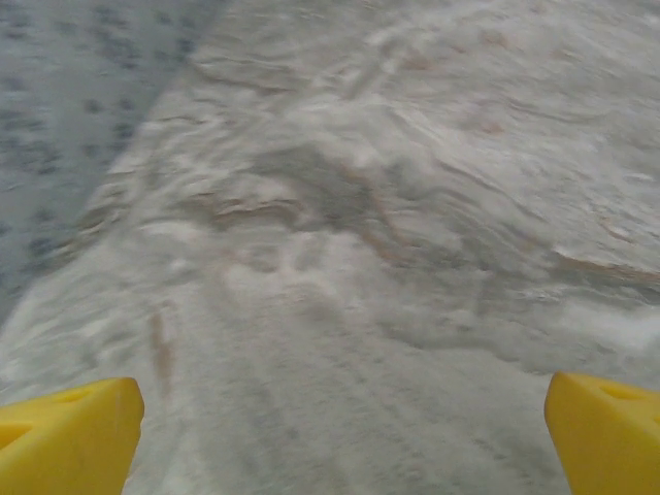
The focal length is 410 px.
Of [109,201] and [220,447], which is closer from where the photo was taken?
[220,447]

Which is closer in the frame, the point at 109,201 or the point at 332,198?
the point at 332,198

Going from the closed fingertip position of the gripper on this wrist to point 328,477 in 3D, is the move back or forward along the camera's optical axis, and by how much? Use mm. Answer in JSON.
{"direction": "forward", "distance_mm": 49}

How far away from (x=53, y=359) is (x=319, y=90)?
215 millimetres

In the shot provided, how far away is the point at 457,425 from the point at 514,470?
2.1cm

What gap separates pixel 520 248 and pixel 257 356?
0.392 feet

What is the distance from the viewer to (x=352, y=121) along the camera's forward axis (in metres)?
0.235

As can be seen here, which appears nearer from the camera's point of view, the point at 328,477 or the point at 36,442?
the point at 36,442

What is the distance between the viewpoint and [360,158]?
0.715 ft

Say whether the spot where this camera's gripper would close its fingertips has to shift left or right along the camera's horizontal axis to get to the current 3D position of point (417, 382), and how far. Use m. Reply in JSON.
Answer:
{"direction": "right", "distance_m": 0.029}

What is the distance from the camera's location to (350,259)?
0.186m

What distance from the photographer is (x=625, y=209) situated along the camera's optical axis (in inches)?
6.35

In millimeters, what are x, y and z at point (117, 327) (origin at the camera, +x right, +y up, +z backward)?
(-111, -40, -204)

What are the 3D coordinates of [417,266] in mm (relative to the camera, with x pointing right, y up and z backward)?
(35, -8, -175)

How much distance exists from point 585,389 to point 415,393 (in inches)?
3.00

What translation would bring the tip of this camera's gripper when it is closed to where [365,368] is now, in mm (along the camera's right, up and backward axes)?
(11, -12, -65)

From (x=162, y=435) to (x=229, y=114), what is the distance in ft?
0.652

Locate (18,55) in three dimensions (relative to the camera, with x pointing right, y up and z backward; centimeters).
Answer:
(-20.7, 12.6, -26.2)

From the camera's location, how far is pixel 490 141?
19.9cm

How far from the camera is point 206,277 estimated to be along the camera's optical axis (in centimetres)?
20.5

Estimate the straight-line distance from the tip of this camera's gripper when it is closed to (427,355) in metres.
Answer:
0.070

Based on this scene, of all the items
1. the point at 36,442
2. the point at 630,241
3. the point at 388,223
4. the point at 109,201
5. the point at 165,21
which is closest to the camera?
the point at 36,442

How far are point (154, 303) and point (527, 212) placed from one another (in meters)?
0.183

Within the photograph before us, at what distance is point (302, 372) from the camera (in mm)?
164

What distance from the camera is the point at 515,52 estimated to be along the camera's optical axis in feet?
0.743

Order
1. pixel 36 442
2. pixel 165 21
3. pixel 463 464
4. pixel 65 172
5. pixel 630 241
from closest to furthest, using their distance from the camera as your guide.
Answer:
pixel 36 442, pixel 463 464, pixel 630 241, pixel 65 172, pixel 165 21

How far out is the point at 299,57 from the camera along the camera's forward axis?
285 mm
